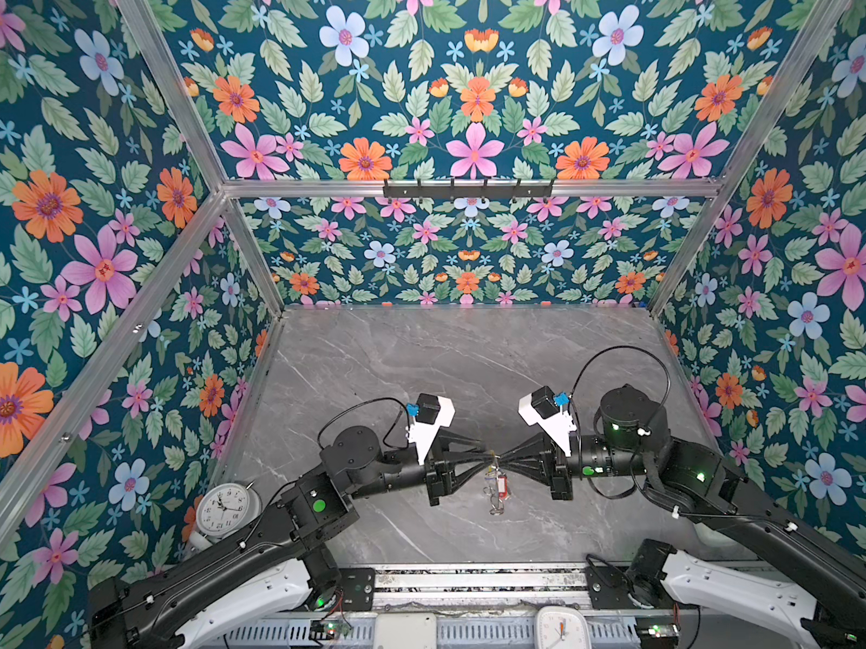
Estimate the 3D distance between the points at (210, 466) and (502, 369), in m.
0.764
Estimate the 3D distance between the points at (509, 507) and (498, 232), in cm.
69.0
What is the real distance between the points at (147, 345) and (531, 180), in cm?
89.1
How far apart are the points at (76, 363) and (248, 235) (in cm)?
54.2
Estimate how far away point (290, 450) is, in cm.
94.5
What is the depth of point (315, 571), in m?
0.647
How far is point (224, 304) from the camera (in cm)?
101.2
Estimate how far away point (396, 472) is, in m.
0.542
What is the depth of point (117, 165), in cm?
67.9
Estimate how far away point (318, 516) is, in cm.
50.4
